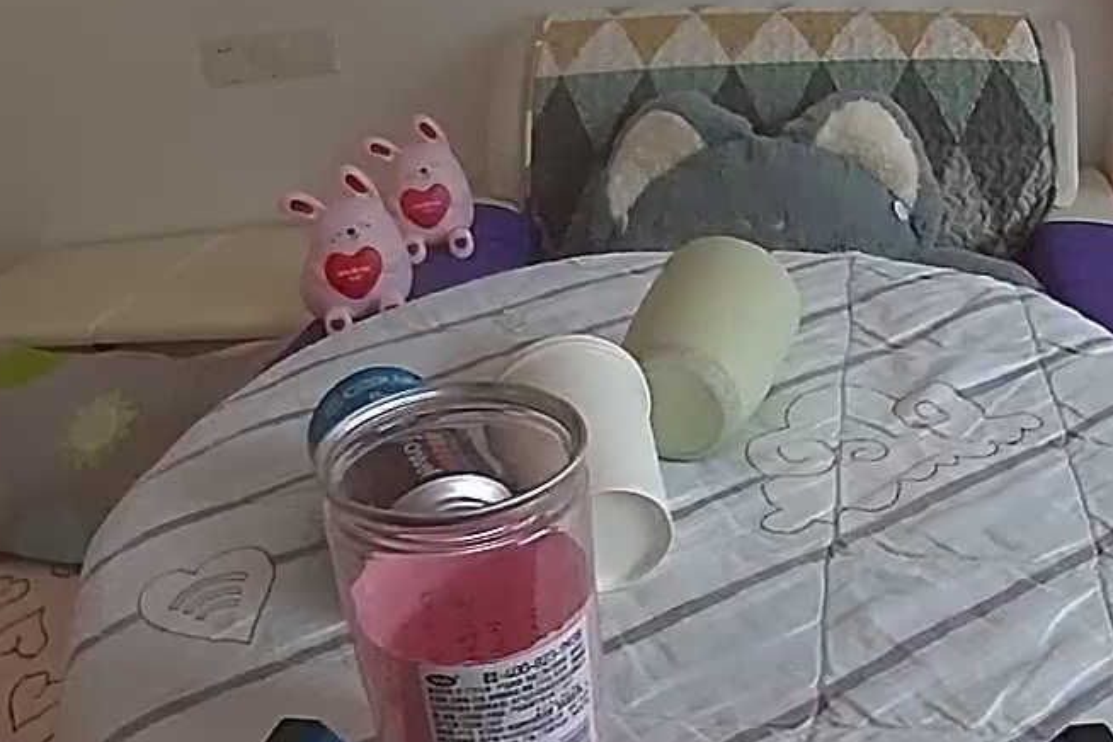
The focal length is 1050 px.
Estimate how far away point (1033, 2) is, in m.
1.26
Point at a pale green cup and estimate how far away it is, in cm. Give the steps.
Position in the image: (712, 332)
Opposite edges: (639, 310), (770, 385)
Apparent span = sqrt((770 - 639)**2 + (385 - 310)**2) = 151 px
Physical span ~ 6.9 cm
Distance = focal length * physical span / apparent span = 1050 * 6.9 / 151 = 48.0 cm
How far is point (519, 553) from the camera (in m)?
0.24
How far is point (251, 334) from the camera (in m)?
1.29
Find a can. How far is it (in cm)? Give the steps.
Position in the image: (456, 492)
Opposite edges: (353, 643), (596, 618)
Apparent span = sqrt((596 - 353)**2 + (643 - 618)**2) = 244 px
Physical span ~ 6.1 cm
Distance = focal length * physical span / apparent span = 1050 * 6.1 / 244 = 26.2 cm
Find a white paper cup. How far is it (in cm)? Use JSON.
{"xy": [599, 378], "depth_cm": 42.3}
